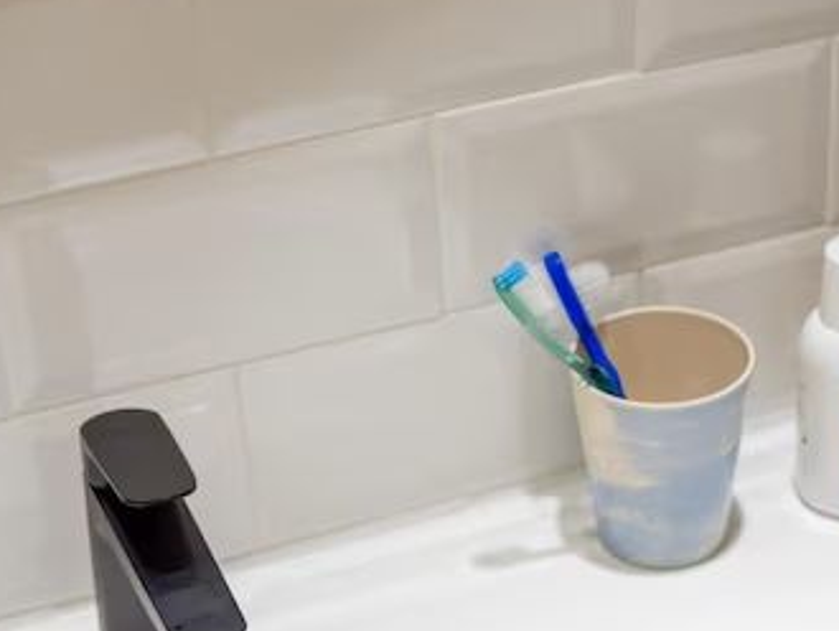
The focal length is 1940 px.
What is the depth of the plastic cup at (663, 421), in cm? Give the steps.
Edges: (663, 305), (663, 569)
Actual span ≈ 12.4 cm
Span in the image = 569 - 305 = 264 px
Depth = focal length * actual span / span in the image = 1940 * 12.4 / 264 = 91.1 cm
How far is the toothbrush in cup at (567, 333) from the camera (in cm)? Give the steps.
Edges: (549, 252), (622, 398)
Actual span ≈ 7.5 cm
Span in the image = sqrt((622 - 549)^2 + (398 - 252)^2) = 163 px
Depth = focal length * actual span / span in the image = 1940 * 7.5 / 163 = 89.3 cm
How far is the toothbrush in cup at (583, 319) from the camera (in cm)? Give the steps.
Edges: (547, 252), (618, 398)
Actual span ≈ 7.5 cm
Span in the image = sqrt((618 - 547)^2 + (398 - 252)^2) = 162 px
Depth = focal length * actual span / span in the image = 1940 * 7.5 / 162 = 89.8 cm
